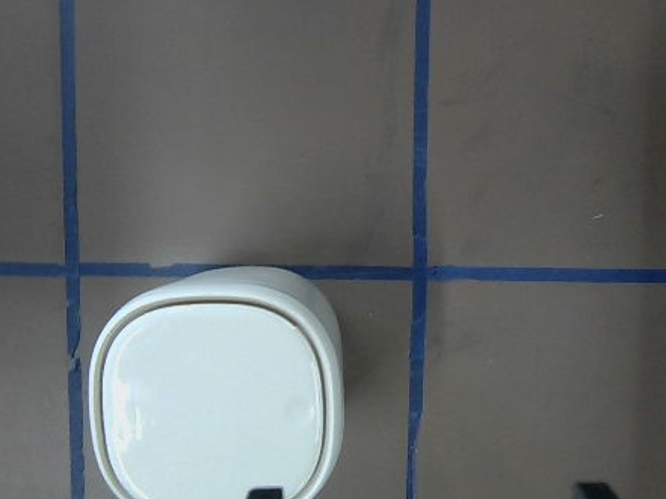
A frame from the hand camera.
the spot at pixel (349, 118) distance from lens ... 18.9 inches.
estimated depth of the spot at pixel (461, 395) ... 19.5 inches.
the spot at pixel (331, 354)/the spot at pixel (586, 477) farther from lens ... The spot at pixel (586, 477).
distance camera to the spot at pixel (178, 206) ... 19.4 inches.
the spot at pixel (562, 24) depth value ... 18.4 inches.
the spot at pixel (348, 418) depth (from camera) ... 19.7 inches.
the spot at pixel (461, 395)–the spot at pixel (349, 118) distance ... 8.2 inches.
